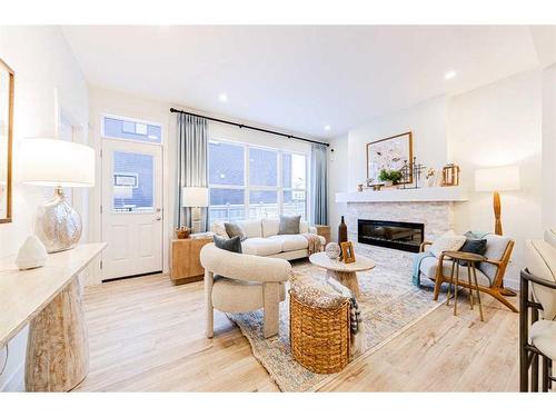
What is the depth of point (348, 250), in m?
2.404
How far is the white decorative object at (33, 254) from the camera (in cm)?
109.4
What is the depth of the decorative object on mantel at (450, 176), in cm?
328.0
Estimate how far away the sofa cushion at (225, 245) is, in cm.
190.2
